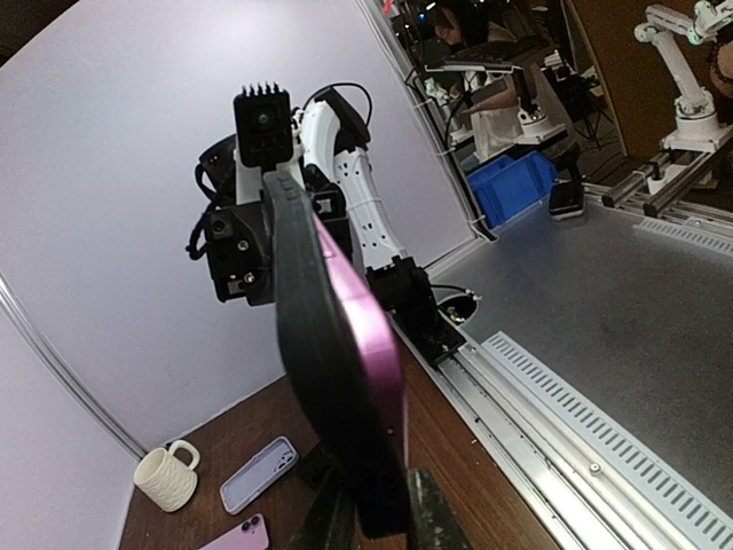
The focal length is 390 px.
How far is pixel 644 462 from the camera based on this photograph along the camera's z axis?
288 millimetres

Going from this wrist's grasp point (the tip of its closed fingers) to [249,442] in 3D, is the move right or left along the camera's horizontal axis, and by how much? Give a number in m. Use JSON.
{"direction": "left", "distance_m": 0.236}

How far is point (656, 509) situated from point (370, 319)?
363mm

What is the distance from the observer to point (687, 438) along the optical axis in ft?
0.90

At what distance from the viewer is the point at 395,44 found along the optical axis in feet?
2.18

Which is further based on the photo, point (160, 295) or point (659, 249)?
point (160, 295)

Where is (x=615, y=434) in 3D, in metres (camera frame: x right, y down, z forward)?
(0.250, 0.155, 0.331)

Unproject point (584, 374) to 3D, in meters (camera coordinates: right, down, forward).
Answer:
(0.254, 0.107, 0.418)

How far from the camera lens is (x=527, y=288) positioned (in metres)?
0.62

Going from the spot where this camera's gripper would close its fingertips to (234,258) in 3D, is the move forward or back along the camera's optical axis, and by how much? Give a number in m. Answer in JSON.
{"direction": "forward", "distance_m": 0.148}

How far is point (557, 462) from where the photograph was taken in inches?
13.63

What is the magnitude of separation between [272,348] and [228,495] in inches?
14.27

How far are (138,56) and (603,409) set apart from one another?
0.96 m

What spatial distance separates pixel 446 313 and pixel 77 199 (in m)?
0.79

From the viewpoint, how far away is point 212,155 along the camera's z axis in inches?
11.44

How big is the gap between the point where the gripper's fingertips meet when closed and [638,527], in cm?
31.6

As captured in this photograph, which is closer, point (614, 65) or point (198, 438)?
point (198, 438)

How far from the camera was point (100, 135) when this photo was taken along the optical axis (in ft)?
1.97

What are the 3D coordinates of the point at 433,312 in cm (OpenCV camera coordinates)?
(9.3, 4.2, 62.8)

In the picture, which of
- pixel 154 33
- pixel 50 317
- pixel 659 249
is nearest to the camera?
pixel 659 249

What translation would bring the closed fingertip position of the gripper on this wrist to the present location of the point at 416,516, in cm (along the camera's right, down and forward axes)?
(0.7, -0.4, -2.0)

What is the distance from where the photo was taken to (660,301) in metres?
0.43

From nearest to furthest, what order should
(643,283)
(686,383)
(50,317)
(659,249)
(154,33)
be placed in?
(686,383) → (643,283) → (659,249) → (154,33) → (50,317)

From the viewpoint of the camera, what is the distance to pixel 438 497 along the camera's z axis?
0.246ft

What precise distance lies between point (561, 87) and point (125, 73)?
3.67 m

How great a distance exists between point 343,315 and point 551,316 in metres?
0.54

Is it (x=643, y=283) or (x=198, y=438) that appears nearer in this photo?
(x=643, y=283)
